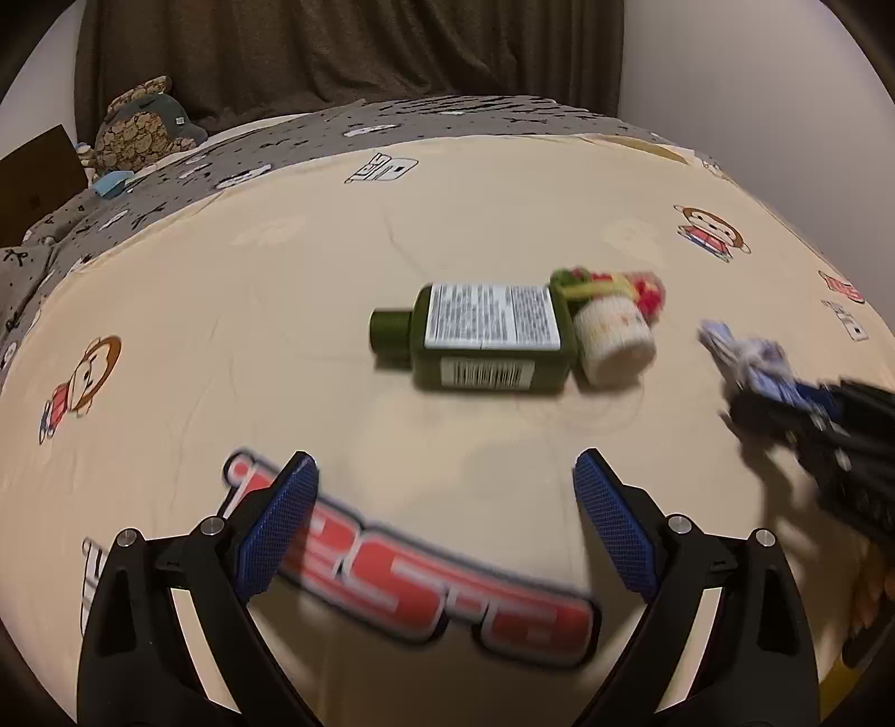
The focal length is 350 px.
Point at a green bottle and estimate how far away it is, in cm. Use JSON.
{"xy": [464, 336], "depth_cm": 12.4}
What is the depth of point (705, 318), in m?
0.169
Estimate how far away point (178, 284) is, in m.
0.212
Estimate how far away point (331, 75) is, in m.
0.909
